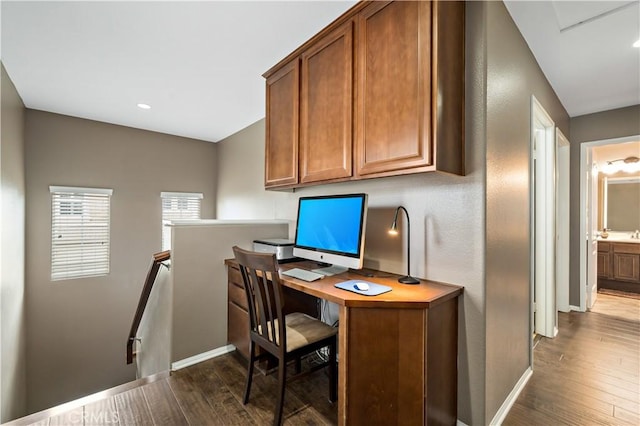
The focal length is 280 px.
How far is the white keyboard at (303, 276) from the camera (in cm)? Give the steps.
Opposite edges: (284, 270), (321, 279)
Physical size ≈ 24.5 cm
Apparent size = √((321 − 284)² + (279 − 270)²) = 38 px
Distance = focal length × physical size / apparent size = 280 × 24.5 / 38 = 180.5 cm
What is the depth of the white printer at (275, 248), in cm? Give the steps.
Opposite edges: (252, 248), (293, 248)
Physical size ≈ 34.3 cm
Apparent size = 293 − 252 = 41 px
Distance = focal length × physical size / apparent size = 280 × 34.3 / 41 = 234.2 cm
